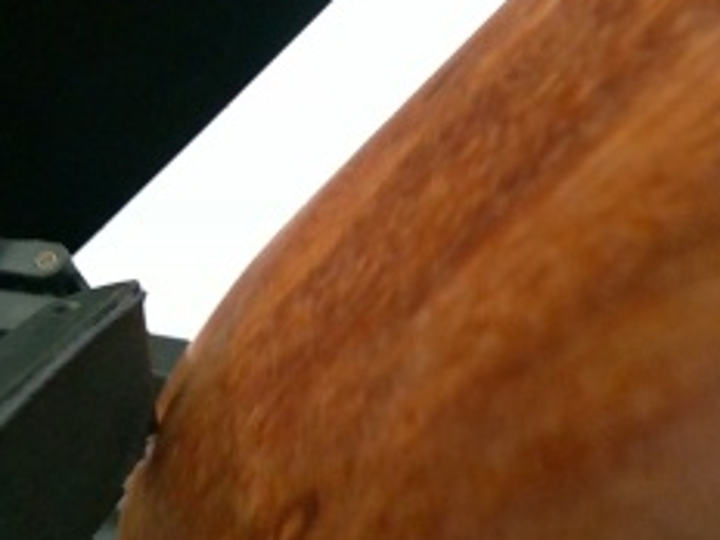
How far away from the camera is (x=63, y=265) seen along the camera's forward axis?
16.4 cm

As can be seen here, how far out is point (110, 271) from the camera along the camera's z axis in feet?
1.456

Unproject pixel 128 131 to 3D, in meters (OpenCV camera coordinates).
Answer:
(-0.397, -0.238, 1.195)

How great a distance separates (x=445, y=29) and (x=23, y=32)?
86.3cm

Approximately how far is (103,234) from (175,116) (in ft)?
2.636

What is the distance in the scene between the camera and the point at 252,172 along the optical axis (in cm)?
43.0

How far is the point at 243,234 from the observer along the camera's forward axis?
0.398 m

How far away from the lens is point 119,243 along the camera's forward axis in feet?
1.502

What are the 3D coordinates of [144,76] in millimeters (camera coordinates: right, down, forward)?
(-361, -326, 1163)

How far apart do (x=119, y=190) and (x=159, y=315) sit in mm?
916

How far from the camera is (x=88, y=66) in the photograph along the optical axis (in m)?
1.113

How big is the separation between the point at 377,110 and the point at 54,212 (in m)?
0.968

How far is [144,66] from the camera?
1.156 meters

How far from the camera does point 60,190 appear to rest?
46.77 inches

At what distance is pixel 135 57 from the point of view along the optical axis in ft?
3.745

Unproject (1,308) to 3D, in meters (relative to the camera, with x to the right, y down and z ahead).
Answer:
(-0.079, 0.009, 0.155)
